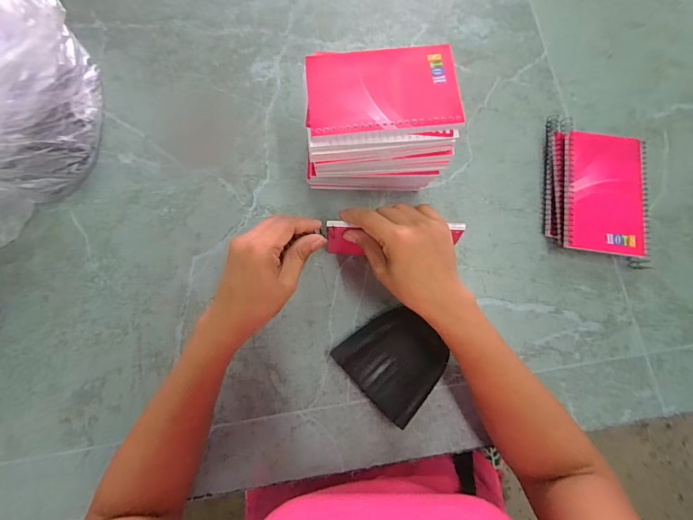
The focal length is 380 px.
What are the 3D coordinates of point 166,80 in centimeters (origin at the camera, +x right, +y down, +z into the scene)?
(-23.3, -23.3, 47.1)

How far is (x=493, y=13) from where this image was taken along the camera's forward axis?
486mm

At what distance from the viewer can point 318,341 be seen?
422 mm

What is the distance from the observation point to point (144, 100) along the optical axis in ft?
1.527

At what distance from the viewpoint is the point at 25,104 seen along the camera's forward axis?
0.378 meters

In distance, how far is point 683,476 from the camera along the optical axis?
1.289 metres

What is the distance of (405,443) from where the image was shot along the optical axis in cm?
40.7

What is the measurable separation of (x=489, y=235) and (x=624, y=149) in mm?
175

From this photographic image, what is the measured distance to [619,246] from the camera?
409 mm

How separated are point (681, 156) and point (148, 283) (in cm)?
64.7

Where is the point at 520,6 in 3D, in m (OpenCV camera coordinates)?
(0.232, -0.340, 0.489)

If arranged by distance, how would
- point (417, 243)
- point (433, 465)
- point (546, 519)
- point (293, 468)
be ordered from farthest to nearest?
point (433, 465) → point (293, 468) → point (546, 519) → point (417, 243)

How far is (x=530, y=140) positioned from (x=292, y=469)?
0.462 m

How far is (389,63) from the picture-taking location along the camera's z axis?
1.070ft

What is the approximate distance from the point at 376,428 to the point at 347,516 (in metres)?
0.119

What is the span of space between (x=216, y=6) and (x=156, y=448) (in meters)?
0.527

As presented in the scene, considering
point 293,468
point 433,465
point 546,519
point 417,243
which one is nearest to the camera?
point 417,243

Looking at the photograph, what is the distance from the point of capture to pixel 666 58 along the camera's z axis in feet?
1.571

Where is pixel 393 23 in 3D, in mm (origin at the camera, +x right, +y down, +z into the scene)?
(61, -314, 481)

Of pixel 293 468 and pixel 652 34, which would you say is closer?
pixel 293 468

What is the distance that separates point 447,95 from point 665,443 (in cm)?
154.9

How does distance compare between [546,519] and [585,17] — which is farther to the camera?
[585,17]

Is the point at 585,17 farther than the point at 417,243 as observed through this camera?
Yes
